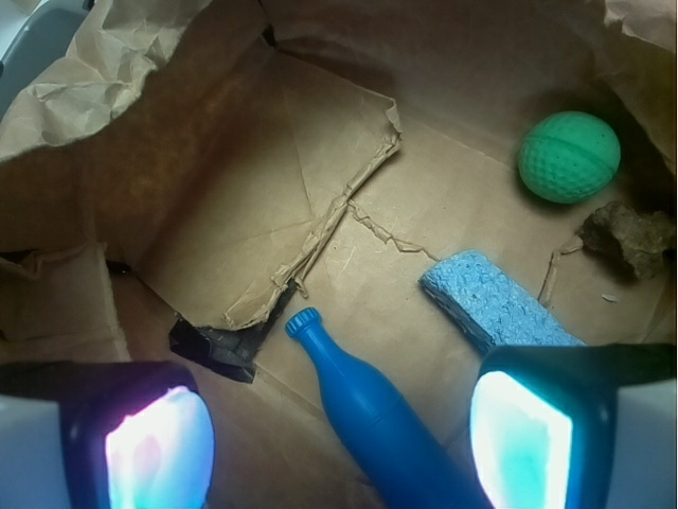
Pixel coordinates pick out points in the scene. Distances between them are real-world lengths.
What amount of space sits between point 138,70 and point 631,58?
0.18 metres

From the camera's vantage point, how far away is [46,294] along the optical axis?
10.9 cm

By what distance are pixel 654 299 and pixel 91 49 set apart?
259mm

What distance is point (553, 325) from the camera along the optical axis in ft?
0.46

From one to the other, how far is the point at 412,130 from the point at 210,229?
0.12 meters

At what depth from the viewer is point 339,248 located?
0.603ft

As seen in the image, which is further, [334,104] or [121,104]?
[334,104]

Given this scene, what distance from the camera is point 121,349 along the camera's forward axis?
0.13 m

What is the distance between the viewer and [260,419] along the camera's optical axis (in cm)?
17.8

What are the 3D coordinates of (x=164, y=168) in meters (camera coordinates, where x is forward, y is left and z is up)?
(0.193, 0.088, 0.051)

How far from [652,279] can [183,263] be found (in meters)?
0.24

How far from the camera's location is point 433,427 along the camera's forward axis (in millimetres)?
168

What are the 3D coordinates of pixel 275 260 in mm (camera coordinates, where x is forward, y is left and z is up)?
(184, 24, 0)

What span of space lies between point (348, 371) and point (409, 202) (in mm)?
91

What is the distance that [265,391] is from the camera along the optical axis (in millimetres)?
181

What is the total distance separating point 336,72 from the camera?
19.4 centimetres

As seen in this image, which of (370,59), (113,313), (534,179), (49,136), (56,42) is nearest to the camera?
(49,136)

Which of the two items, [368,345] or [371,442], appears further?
[368,345]

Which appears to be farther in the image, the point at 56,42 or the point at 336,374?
the point at 56,42

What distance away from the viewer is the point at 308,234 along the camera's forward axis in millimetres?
185

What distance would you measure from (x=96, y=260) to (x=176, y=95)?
3.75 inches

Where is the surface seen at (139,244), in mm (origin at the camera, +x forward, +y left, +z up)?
(197, 104, 9)

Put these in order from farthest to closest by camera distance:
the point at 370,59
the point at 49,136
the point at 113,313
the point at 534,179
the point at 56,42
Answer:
the point at 56,42
the point at 370,59
the point at 534,179
the point at 113,313
the point at 49,136
